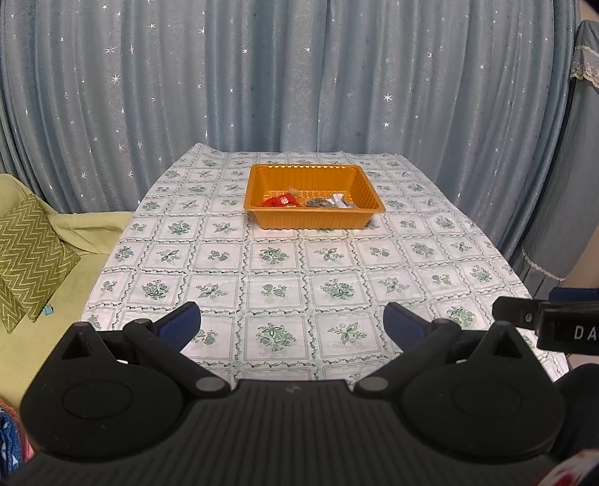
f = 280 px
Input: Quick check: is the orange tray @ (315, 221) less than 6.8 in wide? Answer in JSON.
Output: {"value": false}
Input: Measured from the camera's view, what's the offset of the worktop @ (285, 269) from the orange tray @ (315, 221) in left/right, up/down and forward/back? [inches] Positive means right and up and forward. Answer in JSON.
Output: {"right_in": -2.3, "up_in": -3.4, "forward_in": -2.8}
